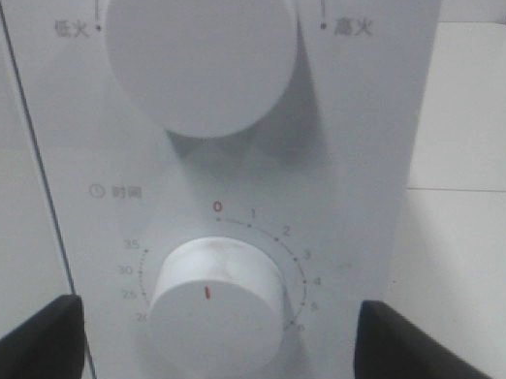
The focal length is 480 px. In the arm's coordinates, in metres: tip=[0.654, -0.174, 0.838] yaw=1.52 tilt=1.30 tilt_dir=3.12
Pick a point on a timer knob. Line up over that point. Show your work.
Timer knob: pixel (217, 304)
Spot straight below the gripper: (225, 331)
Offset right in the picture: about -0.002 m
Offset up in the picture: about 0.004 m
Picture right, in the arm's axes = (cos(yaw), sin(yaw)) = (cos(1.52), sin(1.52)) = (0.051, 0.999)
Picture up, in the arm's axes = (-sin(yaw), cos(yaw)) = (-0.999, 0.051)
Move = offset right * picture right + offset up * picture up = -0.002 * (0.051, 0.999) + 0.004 * (-0.999, 0.051) = (-0.004, -0.002) m
Goal = tip + move = (0.654, -0.174) + (-0.004, -0.002) = (0.650, -0.176) m
Distance to move = sqrt((-0.004)^2 + (-0.002)^2) = 0.004 m
Already lined up (within 0.02 m)? 0.004 < 0.02, so yes
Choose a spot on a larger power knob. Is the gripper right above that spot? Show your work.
Larger power knob: pixel (201, 47)
Spot straight below the gripper: (225, 331)
Offset right in the picture: about 0.000 m
Offset up in the picture: about 0.008 m
Picture right, in the arm's axes = (cos(yaw), sin(yaw)) = (cos(1.52), sin(1.52)) = (0.051, 0.999)
Picture up, in the arm's axes = (-sin(yaw), cos(yaw)) = (-0.999, 0.051)
Move = offset right * picture right + offset up * picture up = 0.000 * (0.051, 0.999) + 0.008 * (-0.999, 0.051) = (-0.008, 0.000) m
Goal = tip + move = (0.654, -0.174) + (-0.008, 0.000) = (0.646, -0.174) m
Distance to move = sqrt((-0.008)^2 + 0.000^2) = 0.008 m
Lined up (within 0.02 m)? 0.008 < 0.02, so yes
